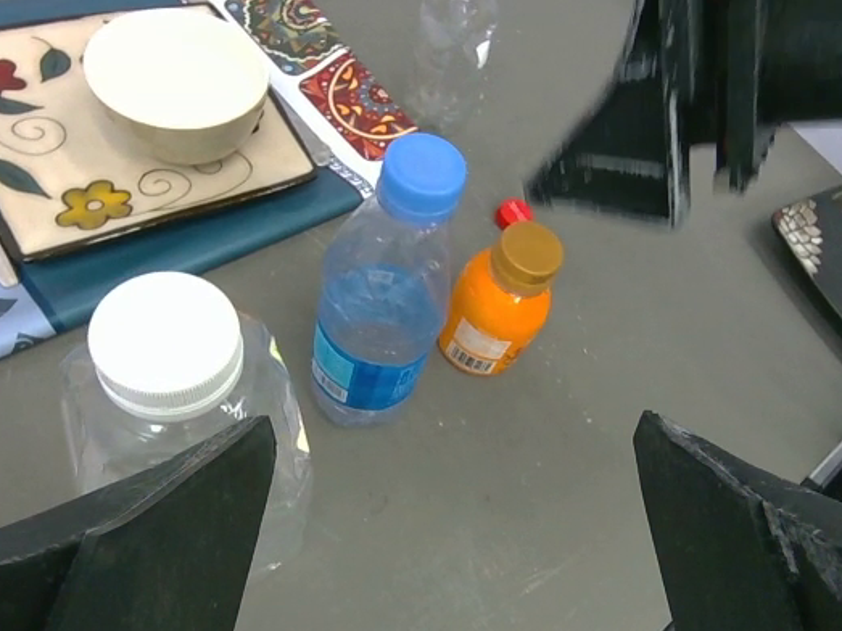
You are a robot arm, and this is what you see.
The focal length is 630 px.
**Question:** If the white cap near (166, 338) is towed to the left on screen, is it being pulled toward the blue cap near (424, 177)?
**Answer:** no

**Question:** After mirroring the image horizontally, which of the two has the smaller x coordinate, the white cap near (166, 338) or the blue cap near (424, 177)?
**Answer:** the blue cap

